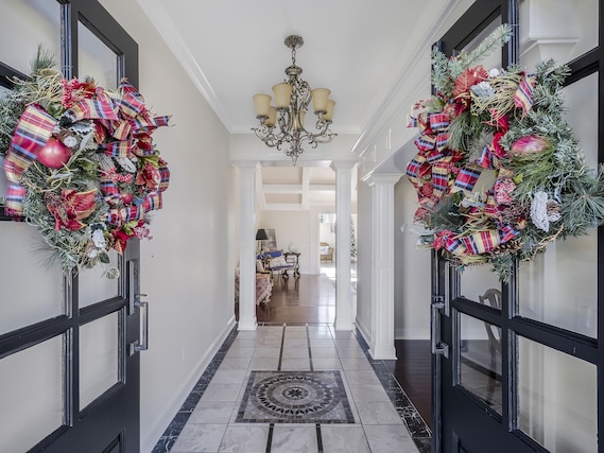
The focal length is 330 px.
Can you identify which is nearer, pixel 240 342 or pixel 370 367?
pixel 370 367

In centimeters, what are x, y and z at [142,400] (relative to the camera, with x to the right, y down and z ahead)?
(-96, 105, 195)

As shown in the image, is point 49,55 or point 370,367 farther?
point 370,367

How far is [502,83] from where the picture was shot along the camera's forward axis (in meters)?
0.90

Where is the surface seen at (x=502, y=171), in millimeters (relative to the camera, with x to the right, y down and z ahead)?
(540, -149, 900)

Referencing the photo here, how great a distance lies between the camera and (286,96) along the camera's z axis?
238 cm

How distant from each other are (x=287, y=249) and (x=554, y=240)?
10.3 metres

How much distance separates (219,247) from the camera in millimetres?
3970

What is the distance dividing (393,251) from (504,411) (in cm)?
281

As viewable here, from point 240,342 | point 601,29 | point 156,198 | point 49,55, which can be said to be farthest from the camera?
point 240,342

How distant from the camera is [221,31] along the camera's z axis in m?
2.26

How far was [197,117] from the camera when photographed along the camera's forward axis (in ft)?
9.88

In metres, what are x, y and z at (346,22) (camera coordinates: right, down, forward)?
(0.29, -1.36, 2.19)

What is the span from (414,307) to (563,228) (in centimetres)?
385

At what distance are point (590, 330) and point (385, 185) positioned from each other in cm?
309

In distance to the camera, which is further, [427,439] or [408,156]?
[408,156]

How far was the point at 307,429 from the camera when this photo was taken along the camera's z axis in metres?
2.38

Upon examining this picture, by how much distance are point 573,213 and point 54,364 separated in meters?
1.49

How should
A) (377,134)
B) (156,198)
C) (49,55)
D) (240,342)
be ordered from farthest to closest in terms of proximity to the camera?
(240,342) → (377,134) → (156,198) → (49,55)

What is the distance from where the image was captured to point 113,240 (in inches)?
40.5

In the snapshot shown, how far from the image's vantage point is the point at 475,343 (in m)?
1.32

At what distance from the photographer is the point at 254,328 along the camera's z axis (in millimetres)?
4744

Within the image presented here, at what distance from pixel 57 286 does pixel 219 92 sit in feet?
9.14
